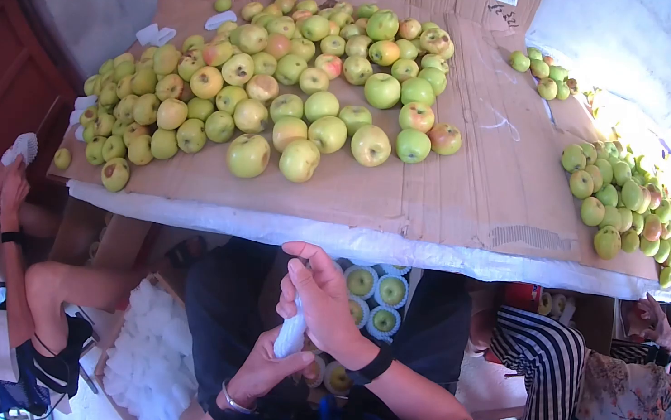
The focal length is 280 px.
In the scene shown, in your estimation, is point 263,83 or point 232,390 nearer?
point 232,390

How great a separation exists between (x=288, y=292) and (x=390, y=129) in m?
0.380

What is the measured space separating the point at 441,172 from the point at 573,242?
12.66 inches

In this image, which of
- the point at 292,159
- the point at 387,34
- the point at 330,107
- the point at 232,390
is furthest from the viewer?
the point at 387,34

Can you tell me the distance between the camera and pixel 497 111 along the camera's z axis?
1.737 feet

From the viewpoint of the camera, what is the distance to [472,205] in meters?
0.429

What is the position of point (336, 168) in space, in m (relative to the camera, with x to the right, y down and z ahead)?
(0.002, -0.069, 0.460)

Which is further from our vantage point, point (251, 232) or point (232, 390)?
point (251, 232)

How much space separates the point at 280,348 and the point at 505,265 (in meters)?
0.374

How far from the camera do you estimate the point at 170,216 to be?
0.427 metres

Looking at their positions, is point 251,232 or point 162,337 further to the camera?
point 162,337

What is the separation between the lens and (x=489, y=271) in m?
0.397

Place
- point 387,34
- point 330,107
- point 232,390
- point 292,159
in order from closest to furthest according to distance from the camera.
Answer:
1. point 232,390
2. point 292,159
3. point 330,107
4. point 387,34

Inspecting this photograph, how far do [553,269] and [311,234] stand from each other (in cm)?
45.2

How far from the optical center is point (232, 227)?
42.4 cm

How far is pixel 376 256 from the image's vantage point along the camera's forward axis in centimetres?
41.5

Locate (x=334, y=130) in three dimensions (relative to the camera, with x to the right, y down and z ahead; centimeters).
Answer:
(-0.2, -12.5, 42.8)

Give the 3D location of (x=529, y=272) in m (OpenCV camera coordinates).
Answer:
(0.342, 0.106, 0.393)

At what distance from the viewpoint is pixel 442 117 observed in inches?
20.36

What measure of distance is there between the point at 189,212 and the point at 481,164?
0.536 meters

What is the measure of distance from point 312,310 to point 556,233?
475 millimetres

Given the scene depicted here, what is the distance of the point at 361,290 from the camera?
24.86 inches

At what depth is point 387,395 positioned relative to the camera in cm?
27.5
